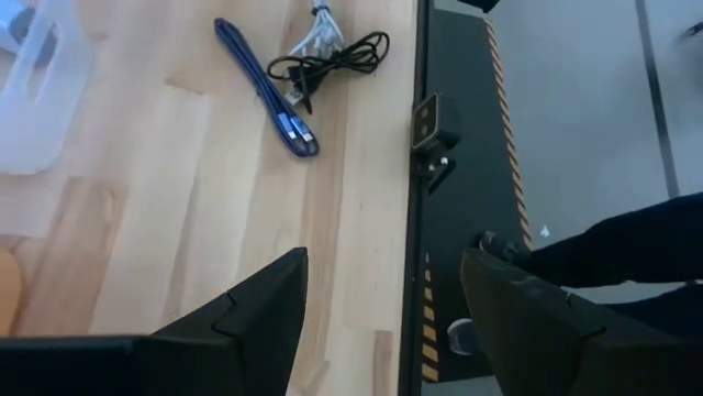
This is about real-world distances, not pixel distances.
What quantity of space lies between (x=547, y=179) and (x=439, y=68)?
121.4 centimetres

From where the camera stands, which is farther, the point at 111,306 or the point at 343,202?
the point at 343,202

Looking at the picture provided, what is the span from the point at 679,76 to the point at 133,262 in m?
2.571

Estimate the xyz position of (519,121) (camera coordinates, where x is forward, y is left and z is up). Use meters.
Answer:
(1.443, -0.670, 0.325)

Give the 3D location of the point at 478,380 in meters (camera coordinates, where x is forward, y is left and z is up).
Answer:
(1.157, -0.405, -0.584)

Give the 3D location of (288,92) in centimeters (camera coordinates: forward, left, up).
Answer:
(33.2, 6.2, 10.1)

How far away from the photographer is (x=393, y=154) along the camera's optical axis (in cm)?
35.8

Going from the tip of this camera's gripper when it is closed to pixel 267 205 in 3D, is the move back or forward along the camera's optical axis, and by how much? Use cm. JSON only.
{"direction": "forward", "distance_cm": 20.0}

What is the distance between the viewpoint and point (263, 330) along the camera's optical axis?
0.068 metres

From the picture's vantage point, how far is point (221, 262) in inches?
11.28

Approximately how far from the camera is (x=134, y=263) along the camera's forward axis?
26.7cm

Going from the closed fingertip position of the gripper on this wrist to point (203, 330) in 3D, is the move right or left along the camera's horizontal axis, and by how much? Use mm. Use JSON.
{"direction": "left", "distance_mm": 35}

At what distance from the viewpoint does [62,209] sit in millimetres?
262

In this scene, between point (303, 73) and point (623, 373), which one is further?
point (303, 73)

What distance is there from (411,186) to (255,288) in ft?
0.936

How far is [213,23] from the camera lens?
338 millimetres

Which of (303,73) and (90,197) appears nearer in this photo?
(90,197)

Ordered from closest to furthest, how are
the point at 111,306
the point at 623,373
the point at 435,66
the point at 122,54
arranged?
the point at 623,373
the point at 111,306
the point at 122,54
the point at 435,66

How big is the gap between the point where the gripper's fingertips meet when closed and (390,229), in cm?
23.1

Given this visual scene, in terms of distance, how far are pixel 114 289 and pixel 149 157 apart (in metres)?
0.106

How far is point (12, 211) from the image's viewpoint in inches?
9.96

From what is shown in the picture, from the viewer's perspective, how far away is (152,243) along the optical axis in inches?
10.80

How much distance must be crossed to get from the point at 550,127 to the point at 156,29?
1.549 m

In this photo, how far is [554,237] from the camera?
1345 mm

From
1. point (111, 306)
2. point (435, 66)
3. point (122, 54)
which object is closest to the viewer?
point (111, 306)

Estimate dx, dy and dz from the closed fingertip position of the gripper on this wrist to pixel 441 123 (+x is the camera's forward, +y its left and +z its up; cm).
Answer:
(19.4, -6.4, 8.5)

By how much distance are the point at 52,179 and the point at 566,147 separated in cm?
166.7
